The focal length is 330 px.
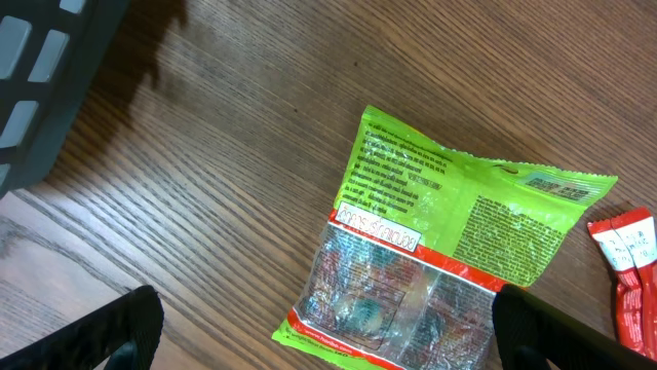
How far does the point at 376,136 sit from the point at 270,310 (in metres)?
0.139

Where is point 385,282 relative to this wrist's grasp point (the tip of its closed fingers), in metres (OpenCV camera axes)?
(0.033, 0.023, 0.100)

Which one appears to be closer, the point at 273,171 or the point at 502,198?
the point at 502,198

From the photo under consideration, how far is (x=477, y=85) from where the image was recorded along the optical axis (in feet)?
0.655

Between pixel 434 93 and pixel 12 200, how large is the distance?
0.289 m

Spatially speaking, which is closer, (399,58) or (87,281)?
(399,58)

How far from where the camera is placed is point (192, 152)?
21.4cm

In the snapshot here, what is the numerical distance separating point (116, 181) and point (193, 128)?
65 millimetres

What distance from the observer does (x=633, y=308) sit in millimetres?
213

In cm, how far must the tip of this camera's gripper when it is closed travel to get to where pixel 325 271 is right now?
10.9

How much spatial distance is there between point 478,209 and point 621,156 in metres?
0.103

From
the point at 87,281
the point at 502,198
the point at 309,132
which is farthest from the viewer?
the point at 87,281

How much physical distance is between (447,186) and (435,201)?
0.011 m

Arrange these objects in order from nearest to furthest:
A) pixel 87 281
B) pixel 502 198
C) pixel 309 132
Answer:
pixel 502 198 < pixel 309 132 < pixel 87 281

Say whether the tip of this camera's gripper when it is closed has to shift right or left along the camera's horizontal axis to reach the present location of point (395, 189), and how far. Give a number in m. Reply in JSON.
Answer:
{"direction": "right", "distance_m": 0.039}

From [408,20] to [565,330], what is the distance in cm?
18.0

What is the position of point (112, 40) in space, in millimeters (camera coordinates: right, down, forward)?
(-134, -90, 204)

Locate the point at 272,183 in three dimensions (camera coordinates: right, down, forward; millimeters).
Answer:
(-37, -2, 215)

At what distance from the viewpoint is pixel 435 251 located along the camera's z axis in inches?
7.48

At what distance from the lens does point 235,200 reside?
0.716ft

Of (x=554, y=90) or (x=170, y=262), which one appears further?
(x=170, y=262)

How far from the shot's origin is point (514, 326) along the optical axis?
84 mm

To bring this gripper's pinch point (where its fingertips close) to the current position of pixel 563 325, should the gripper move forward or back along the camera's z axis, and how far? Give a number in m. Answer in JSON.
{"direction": "back", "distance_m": 0.027}

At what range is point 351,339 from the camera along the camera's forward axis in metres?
0.201

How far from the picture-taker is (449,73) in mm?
199

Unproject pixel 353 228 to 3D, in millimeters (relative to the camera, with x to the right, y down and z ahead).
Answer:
(14, 25, 197)

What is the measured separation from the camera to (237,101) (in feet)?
0.679
